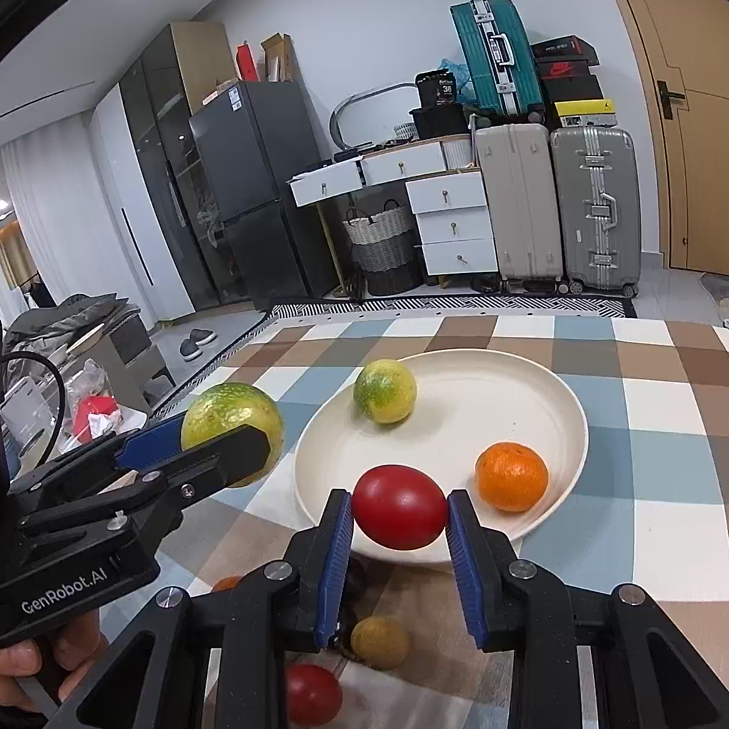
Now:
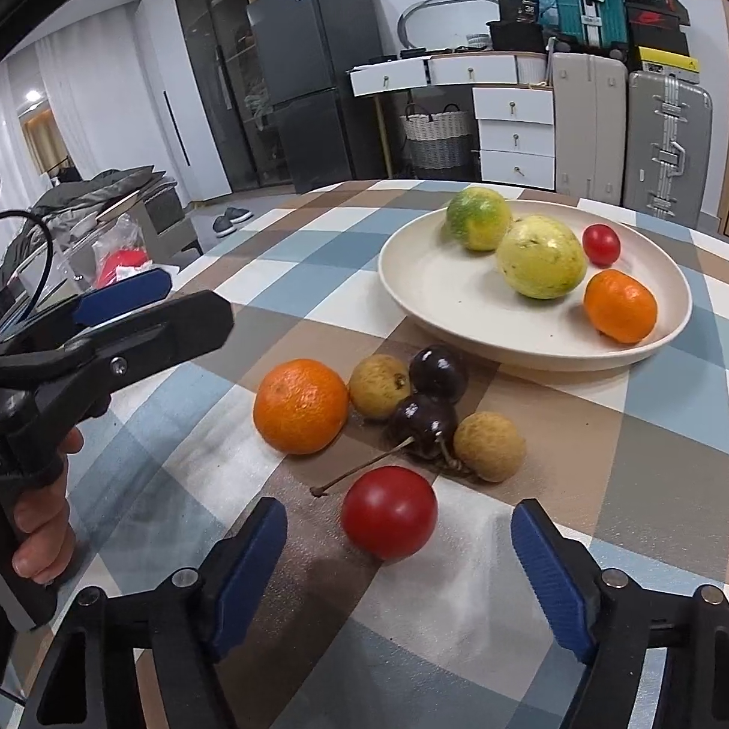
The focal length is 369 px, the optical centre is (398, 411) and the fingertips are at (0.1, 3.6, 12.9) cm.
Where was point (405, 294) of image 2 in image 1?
[321, 487]
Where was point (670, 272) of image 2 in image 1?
[571, 406]
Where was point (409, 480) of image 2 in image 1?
[319, 675]
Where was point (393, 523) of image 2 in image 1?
[309, 704]
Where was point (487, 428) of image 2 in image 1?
[368, 637]
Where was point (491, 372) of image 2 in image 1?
[388, 571]
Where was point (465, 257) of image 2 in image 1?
[377, 432]
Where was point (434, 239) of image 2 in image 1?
[349, 416]
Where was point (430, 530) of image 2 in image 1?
[337, 709]
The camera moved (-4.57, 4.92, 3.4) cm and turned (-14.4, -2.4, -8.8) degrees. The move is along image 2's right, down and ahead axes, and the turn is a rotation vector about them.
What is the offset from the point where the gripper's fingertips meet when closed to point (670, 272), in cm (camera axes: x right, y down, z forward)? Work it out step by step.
Same point in image 1: (571, 406)
Lens distortion: too large to triangulate
Depth by eye ~ 16.6 cm
Right of the camera ~ 16.5 cm
Down from the camera ~ -8.4 cm
From the fingertips = (right, down, depth) - fingertips = (16.5, -8.4, 16.6) - (0.1, 3.6, 12.9) = (16.4, -12.0, 3.7) cm
Between the fingers? no
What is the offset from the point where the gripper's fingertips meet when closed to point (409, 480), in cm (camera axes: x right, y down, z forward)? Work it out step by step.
Same point in image 1: (319, 675)
Lens distortion: too large to triangulate
Depth by eye ~ 11.2 cm
Right of the camera = (x - centre x) * depth / focal length = (409 - 398) * 11.2 / 369 = 0.3 cm
Down from the camera = (y - centre y) * depth / focal length = (480 - 411) * 11.2 / 369 = 2.1 cm
From the fingertips = (right, down, depth) - fingertips = (0.3, 2.1, 11.2) - (0.1, 3.6, 12.9) = (0.2, -1.5, -1.7) cm
Between the fingers? no
